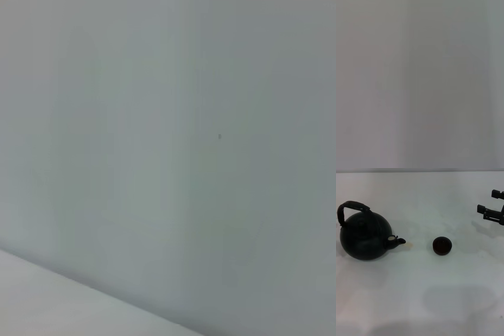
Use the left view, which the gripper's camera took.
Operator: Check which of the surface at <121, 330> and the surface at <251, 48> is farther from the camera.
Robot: The surface at <121, 330>
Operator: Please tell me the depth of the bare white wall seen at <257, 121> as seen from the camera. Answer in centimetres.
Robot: 47.3 centimeters
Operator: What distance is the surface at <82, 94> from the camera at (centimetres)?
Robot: 58.8 centimeters
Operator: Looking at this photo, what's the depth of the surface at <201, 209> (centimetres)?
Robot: 52.6 centimeters
